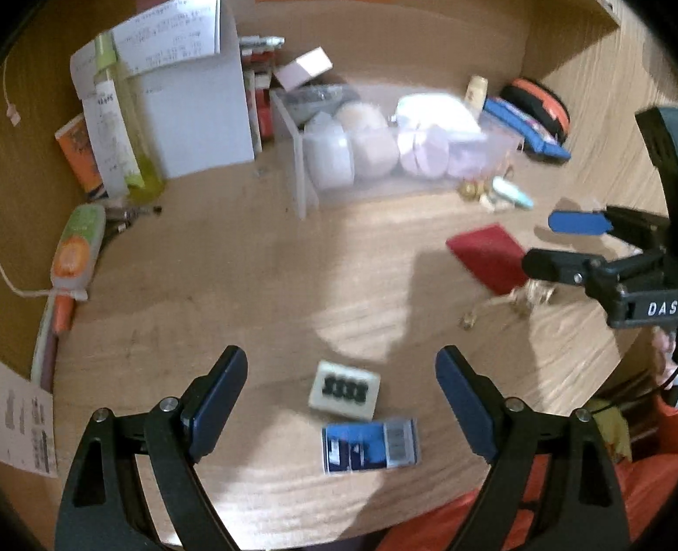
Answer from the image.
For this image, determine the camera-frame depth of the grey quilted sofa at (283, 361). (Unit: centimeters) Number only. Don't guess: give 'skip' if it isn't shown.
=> skip
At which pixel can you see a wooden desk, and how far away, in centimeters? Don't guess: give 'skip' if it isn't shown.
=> (254, 300), 17.7 centimeters
